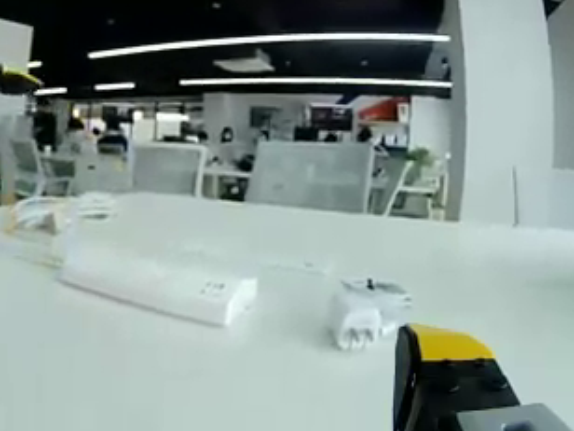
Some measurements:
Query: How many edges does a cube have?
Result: 12
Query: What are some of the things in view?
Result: Table, chairs, ceiling lights, long white object, small white item, green plant, pillar
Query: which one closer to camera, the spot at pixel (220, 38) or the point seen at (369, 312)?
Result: point seen at (369, 312)
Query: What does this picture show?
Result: A view across a white table with a few white items on it, with a black and yellow gripper part at the edge and an office with chairs behind.
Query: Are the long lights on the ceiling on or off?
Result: On
